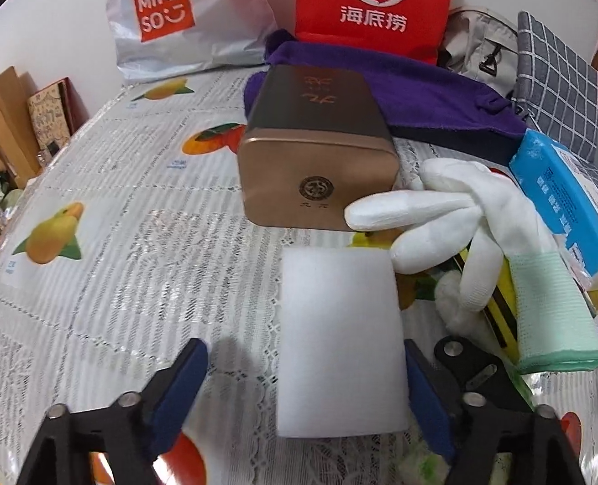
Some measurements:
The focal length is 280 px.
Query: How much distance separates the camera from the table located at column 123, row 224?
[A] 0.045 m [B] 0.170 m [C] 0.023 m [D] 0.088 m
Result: [B]
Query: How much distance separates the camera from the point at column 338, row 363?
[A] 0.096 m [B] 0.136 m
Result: [A]
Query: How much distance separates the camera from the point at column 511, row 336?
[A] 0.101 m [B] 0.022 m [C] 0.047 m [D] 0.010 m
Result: [A]
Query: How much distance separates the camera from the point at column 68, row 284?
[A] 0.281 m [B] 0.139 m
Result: [B]
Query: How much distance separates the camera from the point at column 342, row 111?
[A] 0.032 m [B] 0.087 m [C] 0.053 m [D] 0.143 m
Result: [D]
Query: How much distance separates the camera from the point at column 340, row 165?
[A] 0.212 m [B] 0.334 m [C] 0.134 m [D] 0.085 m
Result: [C]
